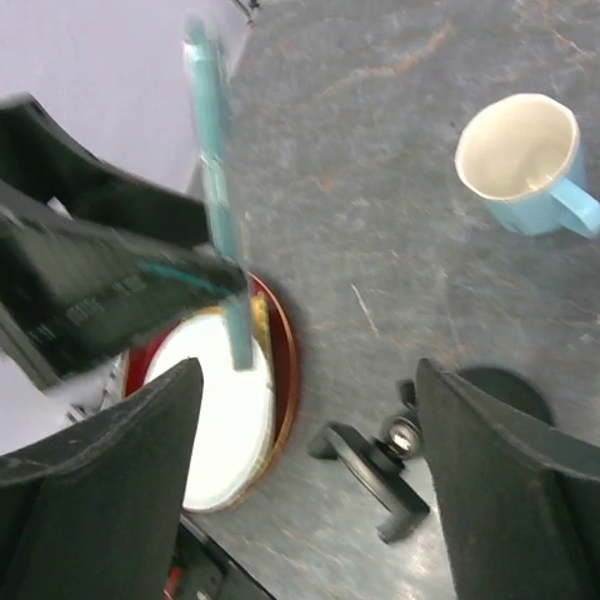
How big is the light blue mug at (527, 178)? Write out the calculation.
Real span ≈ 11.0 cm
Edge pixels: (501, 101), (546, 232)
Apparent span = √((546 − 501)² + (232 − 101)²) = 139 px
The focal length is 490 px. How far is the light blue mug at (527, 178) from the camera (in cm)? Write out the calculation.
Distance = focal length × real span ÷ apparent span = 490 × 11.0 ÷ 139 = 38.8 cm
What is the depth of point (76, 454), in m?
0.078
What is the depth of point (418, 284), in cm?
49.0
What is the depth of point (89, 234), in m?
0.174
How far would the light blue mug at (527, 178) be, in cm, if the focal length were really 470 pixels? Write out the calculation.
Distance = focal length × real span ÷ apparent span = 470 × 11.0 ÷ 139 = 37.2 cm
